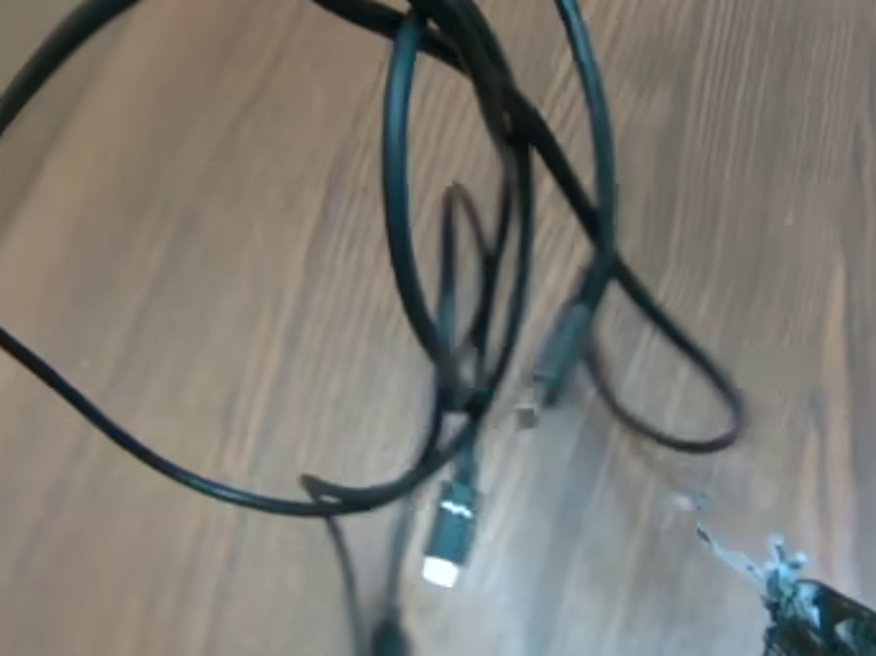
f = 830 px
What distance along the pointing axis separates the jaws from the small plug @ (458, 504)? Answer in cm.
23.1

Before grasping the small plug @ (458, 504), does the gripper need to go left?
no

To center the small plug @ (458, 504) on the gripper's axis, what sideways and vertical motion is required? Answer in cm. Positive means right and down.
(3.9, 17.0)

